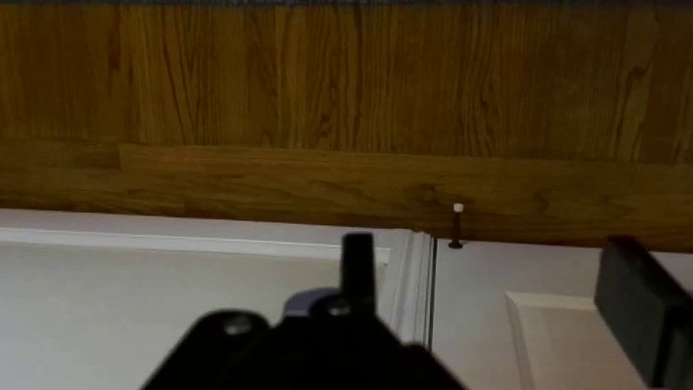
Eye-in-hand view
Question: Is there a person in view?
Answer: No, nobody is visible.

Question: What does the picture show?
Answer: A dark gripper is in front of white panelled doors or cabinet fronts, next to a brown wooden surface, with a small white-tipped dark peg sticking out from the white panel on the right.

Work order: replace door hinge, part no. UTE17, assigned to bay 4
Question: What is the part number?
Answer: The part number is UTE17.

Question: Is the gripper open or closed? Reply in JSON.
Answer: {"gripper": "open"}

Question: The spot at pixel (344, 4) and the spot at pixel (595, 361): which one is nearer to the camera?
Answer: spot at pixel (595, 361)

Question: Please tell me the depth of the small doorstop seen at (457, 228) as seen from the camera. [inches] Number only.
Answer: 44.8

